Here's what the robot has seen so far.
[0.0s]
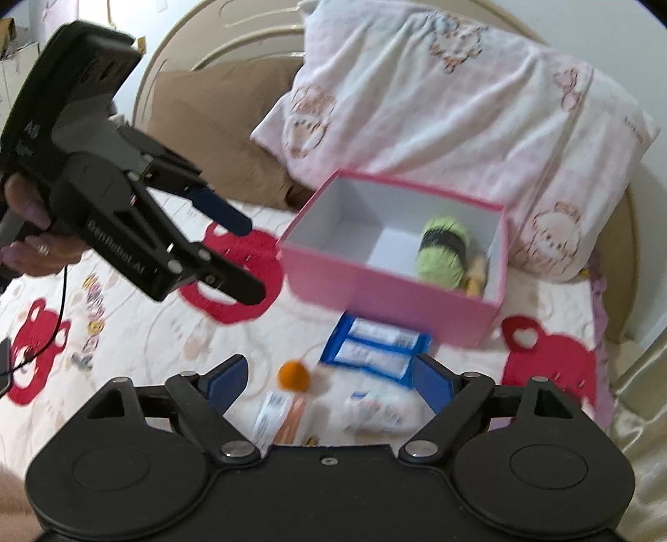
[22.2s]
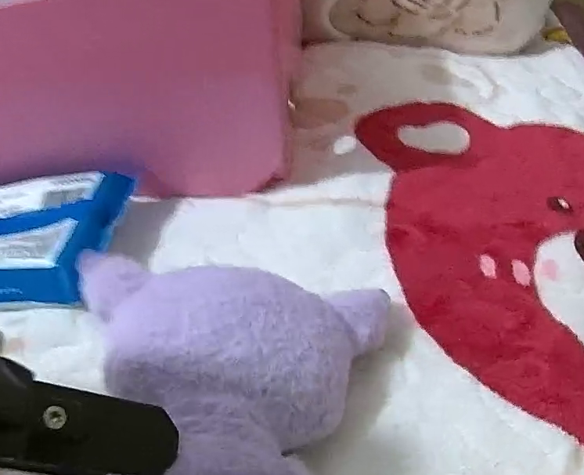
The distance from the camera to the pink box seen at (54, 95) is 241 millimetres.
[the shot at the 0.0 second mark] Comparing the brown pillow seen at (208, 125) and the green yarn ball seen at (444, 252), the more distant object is the brown pillow.
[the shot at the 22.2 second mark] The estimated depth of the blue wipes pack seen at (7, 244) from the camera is 225 millimetres.
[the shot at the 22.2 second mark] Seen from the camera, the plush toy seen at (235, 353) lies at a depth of 152 millimetres.
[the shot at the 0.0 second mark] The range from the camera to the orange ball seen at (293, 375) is 347 millimetres.
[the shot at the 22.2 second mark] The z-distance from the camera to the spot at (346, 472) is 163 millimetres.
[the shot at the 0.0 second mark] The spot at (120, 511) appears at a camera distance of 34 millimetres.
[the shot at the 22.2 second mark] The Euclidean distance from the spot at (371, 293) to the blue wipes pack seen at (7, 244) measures 149 millimetres.
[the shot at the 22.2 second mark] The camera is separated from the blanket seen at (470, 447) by 167 millimetres.
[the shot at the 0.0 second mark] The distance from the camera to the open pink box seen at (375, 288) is 368 millimetres.
